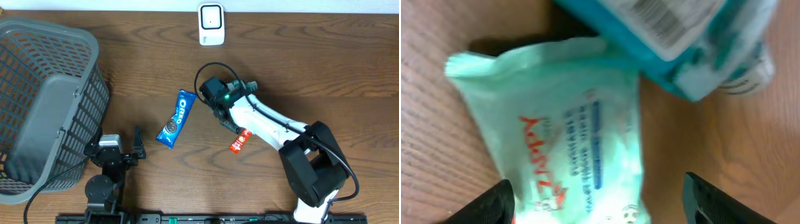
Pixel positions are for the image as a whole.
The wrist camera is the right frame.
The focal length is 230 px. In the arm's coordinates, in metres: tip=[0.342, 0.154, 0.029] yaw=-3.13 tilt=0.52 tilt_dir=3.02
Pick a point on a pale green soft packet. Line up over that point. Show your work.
Pale green soft packet: pixel (559, 127)
Where the gripper would land: (580, 179)
Error right in the picture ≈ -0.007 m
Error up in the picture ≈ 0.029 m
Picture right, in the arm's axes = (cos(yaw), sin(yaw)) = (cos(-3.13), sin(-3.13)) = (-1.000, -0.012)
Picture up, in the arm's axes = (-sin(yaw), cos(yaw)) = (0.012, -1.000)
Move = error right × picture right + error up × picture up = -0.007 × (-1.000, -0.012) + 0.029 × (0.012, -1.000) = (0.007, -0.029) m
New position = tip + move = (0.342, 0.154) + (0.007, -0.029) = (0.349, 0.125) m
Length of the move = √(0.007² + (-0.029)²) = 0.030 m
Lined up already (within 0.02 m)? 0.030 ≥ 0.02, so no
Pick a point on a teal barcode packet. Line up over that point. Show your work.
Teal barcode packet: pixel (664, 23)
Where the gripper would land: (580, 179)
Error right in the picture ≈ 0.031 m
Error up in the picture ≈ 0.066 m
Picture right, in the arm's axes = (cos(yaw), sin(yaw)) = (cos(-3.13), sin(-3.13)) = (-1.000, -0.012)
Picture up, in the arm's axes = (-sin(yaw), cos(yaw)) = (0.012, -1.000)
Move = error right × picture right + error up × picture up = 0.031 × (-1.000, -0.012) + 0.066 × (0.012, -1.000) = (-0.030, -0.066) m
New position = tip + move = (0.342, 0.154) + (-0.030, -0.066) = (0.312, 0.088) m
Length of the move = √((-0.030)² + (-0.066)²) = 0.072 m
Lined up already (within 0.02 m)? 0.072 ≥ 0.02, so no
